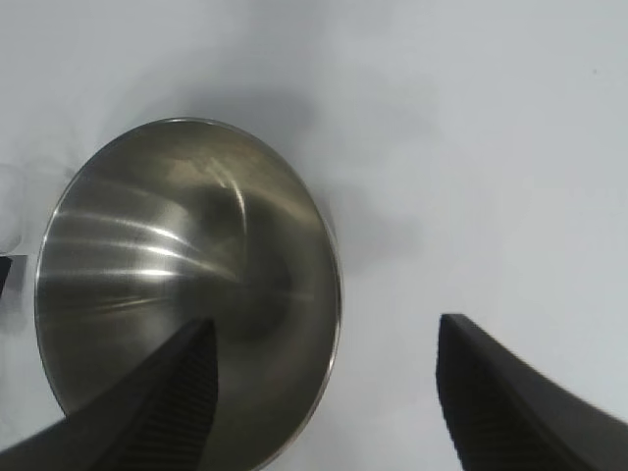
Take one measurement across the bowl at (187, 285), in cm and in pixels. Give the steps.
Physical span ≈ 18.6 cm
Edges: (47, 227), (337, 349)
Span in pixels = √((337 - 47)² + (349 - 227)²) = 315 px
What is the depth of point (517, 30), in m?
0.332
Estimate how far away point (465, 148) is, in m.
0.331
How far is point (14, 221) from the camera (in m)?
0.430
